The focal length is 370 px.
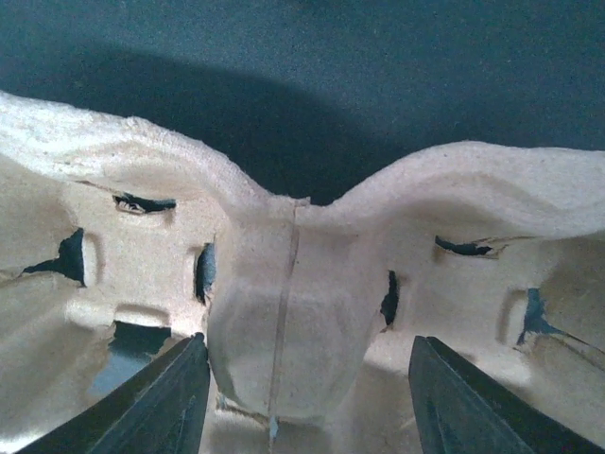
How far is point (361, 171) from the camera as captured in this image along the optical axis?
0.391ft

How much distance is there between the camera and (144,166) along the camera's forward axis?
0.089m

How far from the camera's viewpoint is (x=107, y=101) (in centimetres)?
12.3

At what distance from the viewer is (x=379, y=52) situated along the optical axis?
0.112 metres

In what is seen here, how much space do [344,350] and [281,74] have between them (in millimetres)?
84

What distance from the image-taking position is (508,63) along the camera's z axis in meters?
0.109

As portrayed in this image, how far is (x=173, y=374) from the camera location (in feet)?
0.241

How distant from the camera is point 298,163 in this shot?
121 millimetres

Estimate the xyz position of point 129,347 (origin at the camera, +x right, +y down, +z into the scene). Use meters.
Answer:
(-0.063, 0.044, 0.137)

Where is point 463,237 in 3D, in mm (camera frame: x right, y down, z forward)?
(47, 3, 105)

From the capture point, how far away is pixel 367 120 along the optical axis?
0.380ft

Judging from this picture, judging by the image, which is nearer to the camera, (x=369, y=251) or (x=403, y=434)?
(x=369, y=251)

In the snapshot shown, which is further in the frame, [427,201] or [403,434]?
[403,434]

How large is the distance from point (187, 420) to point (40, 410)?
0.062 m

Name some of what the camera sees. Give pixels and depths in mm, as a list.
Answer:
- central hump [284, 312]: 83 mm

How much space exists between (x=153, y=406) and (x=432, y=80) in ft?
0.365

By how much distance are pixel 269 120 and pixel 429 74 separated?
0.051 meters
